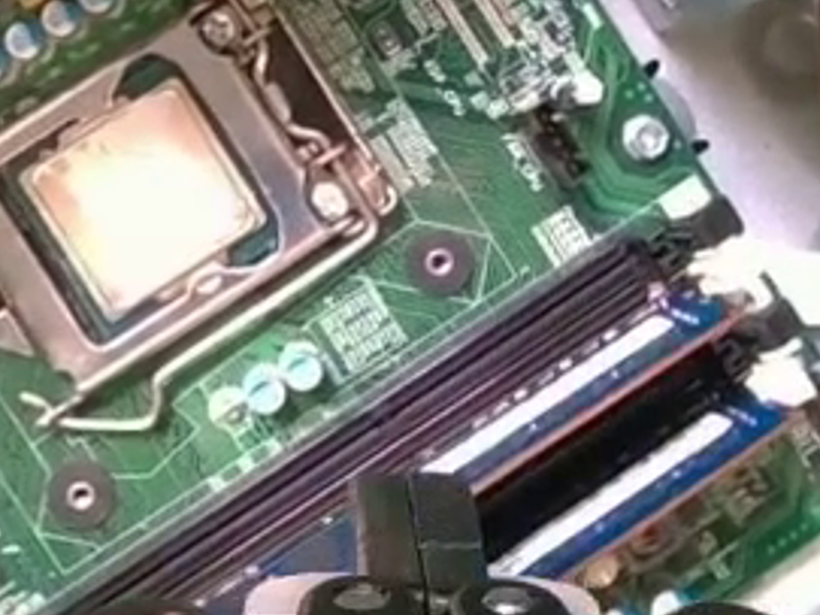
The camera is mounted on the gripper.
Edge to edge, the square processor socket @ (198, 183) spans 0.07 m.
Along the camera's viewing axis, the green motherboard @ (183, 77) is 0.21 m out.
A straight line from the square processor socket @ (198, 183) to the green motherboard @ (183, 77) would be 0.02 m long.
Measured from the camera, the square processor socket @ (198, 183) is 0.21 m away.
